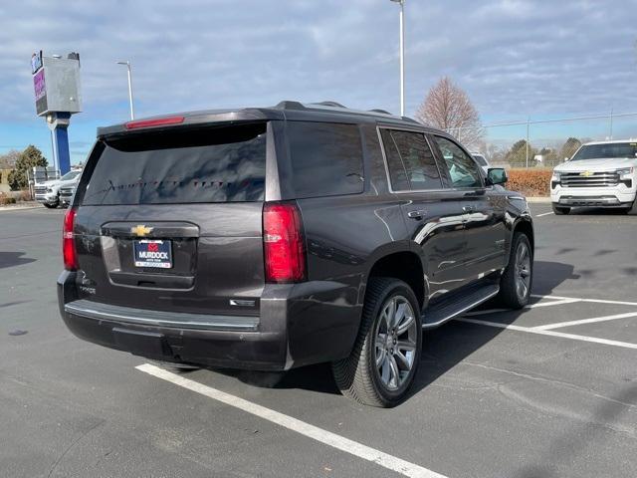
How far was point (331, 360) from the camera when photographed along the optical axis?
361 centimetres

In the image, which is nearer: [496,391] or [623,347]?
[496,391]

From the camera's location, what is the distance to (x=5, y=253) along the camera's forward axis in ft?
40.8

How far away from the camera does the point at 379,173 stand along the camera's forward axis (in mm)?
4141

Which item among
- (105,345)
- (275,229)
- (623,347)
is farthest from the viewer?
(623,347)

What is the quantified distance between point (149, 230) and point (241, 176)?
66 cm

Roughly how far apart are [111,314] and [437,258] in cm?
236

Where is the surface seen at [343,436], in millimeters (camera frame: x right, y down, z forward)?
(151, 1172, 3570)

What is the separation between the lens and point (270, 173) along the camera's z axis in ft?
11.0

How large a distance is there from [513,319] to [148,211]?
3976 mm

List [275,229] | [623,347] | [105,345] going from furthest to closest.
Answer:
1. [623,347]
2. [105,345]
3. [275,229]

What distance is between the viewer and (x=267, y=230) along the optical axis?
3.27 metres

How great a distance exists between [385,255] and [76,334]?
2151 millimetres

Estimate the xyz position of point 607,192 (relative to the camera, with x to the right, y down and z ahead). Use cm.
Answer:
(703, -113, 1463)

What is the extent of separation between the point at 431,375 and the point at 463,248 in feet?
3.67

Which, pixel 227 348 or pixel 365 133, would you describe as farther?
pixel 365 133

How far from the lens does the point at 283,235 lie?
325 cm

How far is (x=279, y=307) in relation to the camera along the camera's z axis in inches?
127

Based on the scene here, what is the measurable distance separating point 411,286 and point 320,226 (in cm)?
136

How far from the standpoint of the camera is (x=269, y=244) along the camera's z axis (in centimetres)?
327

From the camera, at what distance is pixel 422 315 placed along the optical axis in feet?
15.3

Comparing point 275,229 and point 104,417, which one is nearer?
point 275,229

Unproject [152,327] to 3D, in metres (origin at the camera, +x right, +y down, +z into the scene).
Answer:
(-0.97, 0.52, 3.53)
